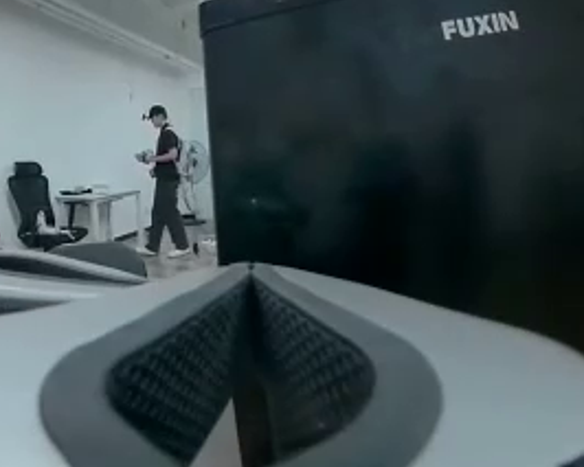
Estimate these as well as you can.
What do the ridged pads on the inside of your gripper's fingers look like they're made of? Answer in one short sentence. They look like they're made of dark textured rubber.
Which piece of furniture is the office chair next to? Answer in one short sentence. The office chair is next to a white table.
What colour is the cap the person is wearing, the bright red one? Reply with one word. Black
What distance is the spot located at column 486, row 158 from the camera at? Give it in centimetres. 18.3cm
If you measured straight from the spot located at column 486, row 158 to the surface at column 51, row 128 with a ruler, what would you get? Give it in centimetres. 407.1cm
